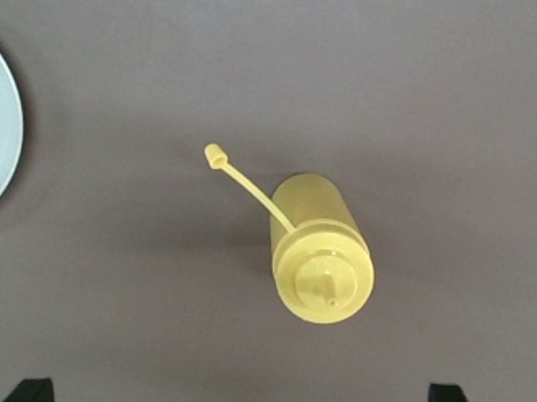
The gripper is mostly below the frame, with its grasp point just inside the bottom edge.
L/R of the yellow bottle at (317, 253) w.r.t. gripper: Right.
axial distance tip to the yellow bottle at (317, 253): 0.225 m.
